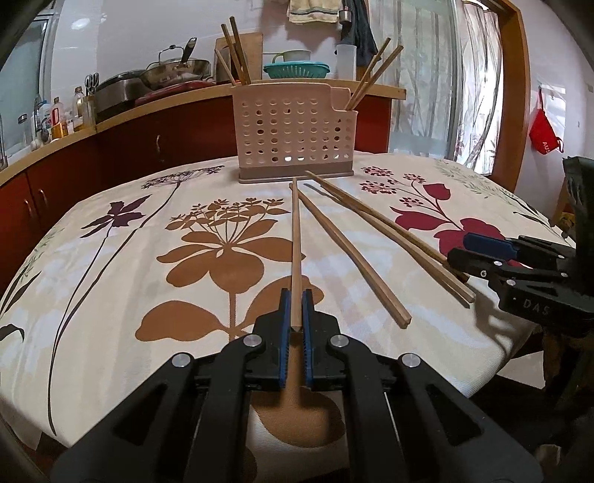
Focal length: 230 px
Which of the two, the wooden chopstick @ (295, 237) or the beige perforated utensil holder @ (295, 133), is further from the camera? The beige perforated utensil holder.
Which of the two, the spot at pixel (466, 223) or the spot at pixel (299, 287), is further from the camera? The spot at pixel (466, 223).
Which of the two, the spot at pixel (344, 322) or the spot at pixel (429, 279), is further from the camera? The spot at pixel (429, 279).
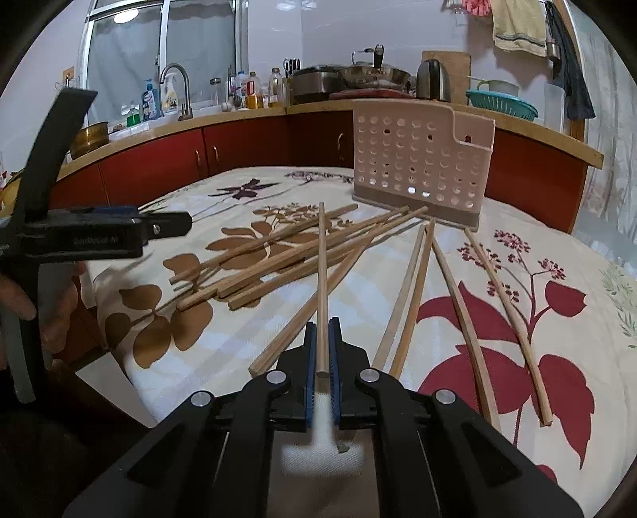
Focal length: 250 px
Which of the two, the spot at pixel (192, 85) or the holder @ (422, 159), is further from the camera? The spot at pixel (192, 85).
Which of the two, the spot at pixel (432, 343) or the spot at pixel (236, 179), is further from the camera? The spot at pixel (236, 179).
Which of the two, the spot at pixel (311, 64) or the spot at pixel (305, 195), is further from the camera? The spot at pixel (311, 64).
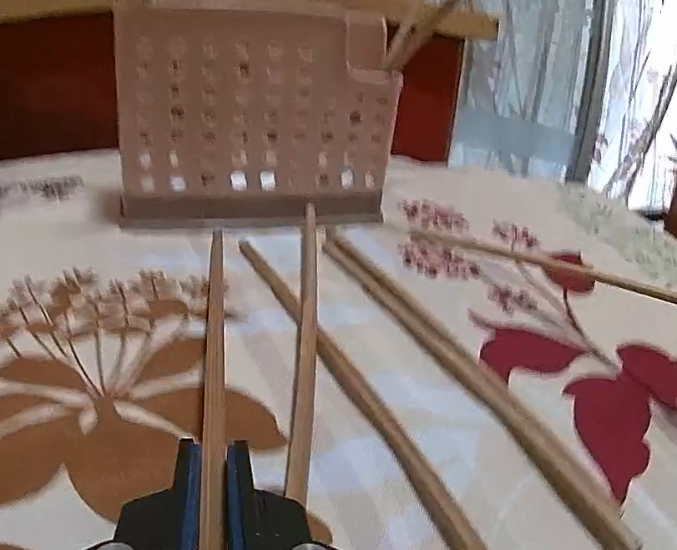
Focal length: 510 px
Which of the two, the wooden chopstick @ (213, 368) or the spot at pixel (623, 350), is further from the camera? The spot at pixel (623, 350).
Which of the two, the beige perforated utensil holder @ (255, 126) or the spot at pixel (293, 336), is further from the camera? The beige perforated utensil holder @ (255, 126).
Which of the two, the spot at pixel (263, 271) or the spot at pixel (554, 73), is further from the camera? The spot at pixel (554, 73).
